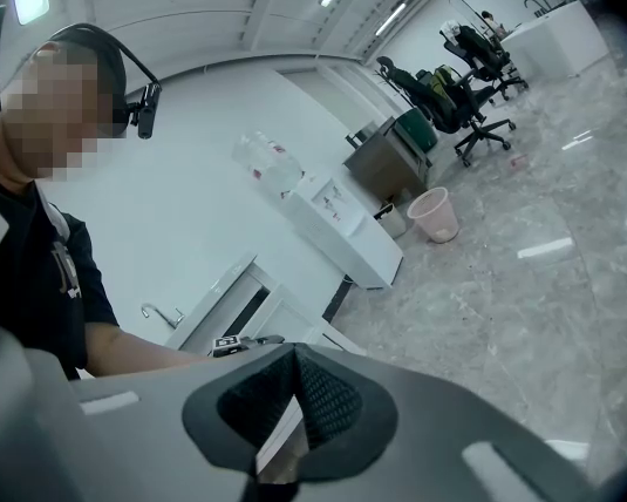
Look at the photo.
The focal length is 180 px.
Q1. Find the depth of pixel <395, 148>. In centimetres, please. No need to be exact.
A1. 134 centimetres

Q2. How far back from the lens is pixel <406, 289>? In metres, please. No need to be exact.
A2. 0.98 metres

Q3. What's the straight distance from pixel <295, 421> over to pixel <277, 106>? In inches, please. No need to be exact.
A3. 103 inches

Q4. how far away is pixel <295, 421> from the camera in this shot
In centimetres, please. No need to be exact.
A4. 58 centimetres

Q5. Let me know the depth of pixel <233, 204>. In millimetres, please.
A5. 1163 millimetres

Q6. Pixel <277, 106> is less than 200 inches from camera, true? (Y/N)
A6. Y

